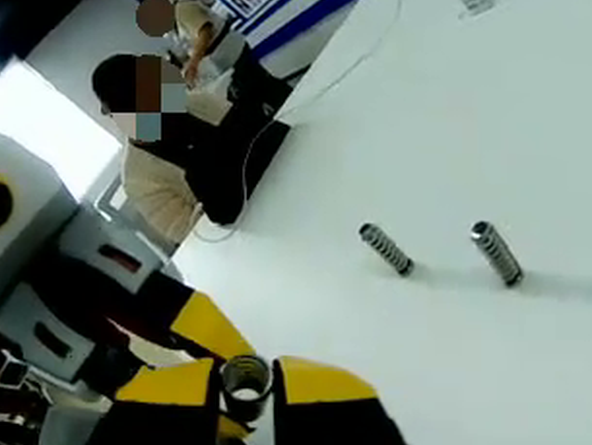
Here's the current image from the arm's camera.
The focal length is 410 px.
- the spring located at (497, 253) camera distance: 0.225 m
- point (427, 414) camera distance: 0.231 m
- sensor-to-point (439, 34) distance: 0.533 m
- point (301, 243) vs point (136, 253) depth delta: 0.305 m
